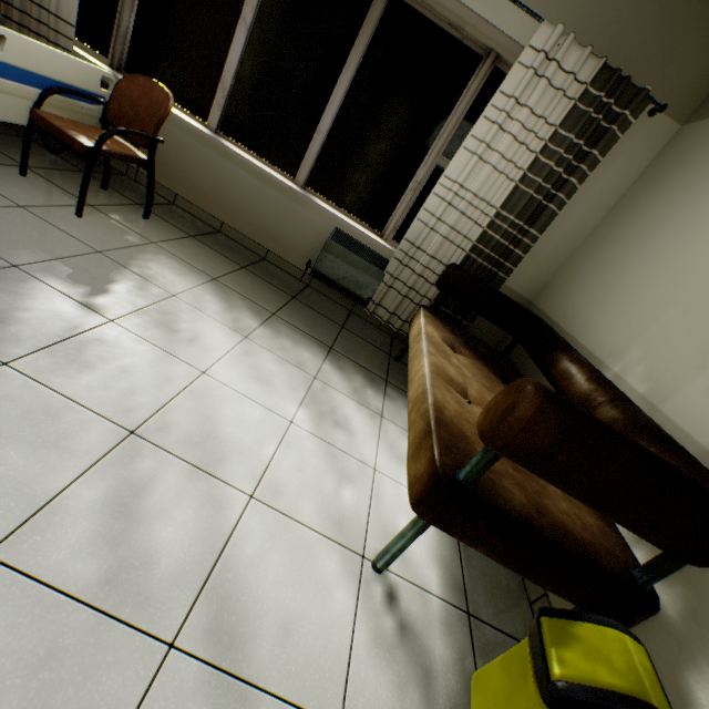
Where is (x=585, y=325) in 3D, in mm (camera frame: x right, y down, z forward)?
(1579, -201, 2424)

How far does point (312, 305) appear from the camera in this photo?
3.22 m

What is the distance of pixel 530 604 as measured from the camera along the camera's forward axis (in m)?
1.66

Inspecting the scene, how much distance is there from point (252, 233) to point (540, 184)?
2564 mm

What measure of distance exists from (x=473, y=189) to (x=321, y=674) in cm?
311

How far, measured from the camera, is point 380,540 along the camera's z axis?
1509 mm

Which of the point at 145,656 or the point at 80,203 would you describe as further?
the point at 80,203

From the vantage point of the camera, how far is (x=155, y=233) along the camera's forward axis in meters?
2.73

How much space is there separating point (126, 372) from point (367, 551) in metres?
1.26

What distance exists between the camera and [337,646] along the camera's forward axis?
1099 mm

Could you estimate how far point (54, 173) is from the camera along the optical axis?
266cm

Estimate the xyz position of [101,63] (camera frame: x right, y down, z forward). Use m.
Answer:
(-2.22, -2.55, 3.11)

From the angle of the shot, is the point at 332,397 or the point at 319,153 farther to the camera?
the point at 319,153

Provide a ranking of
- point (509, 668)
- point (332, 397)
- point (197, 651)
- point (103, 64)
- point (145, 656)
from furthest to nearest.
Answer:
1. point (103, 64)
2. point (332, 397)
3. point (509, 668)
4. point (197, 651)
5. point (145, 656)

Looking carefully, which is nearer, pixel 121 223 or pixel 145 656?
pixel 145 656

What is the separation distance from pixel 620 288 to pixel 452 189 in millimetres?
1437

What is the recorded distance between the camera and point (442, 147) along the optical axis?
3.09 metres

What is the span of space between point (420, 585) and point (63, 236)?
8.63 feet

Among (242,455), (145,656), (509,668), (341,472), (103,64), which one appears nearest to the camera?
(145,656)

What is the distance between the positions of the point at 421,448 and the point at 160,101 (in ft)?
9.55

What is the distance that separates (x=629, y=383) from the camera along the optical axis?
72.4 inches

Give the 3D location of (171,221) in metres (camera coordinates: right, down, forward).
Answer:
(-1.59, -1.16, 3.07)

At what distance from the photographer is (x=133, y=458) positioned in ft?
4.07
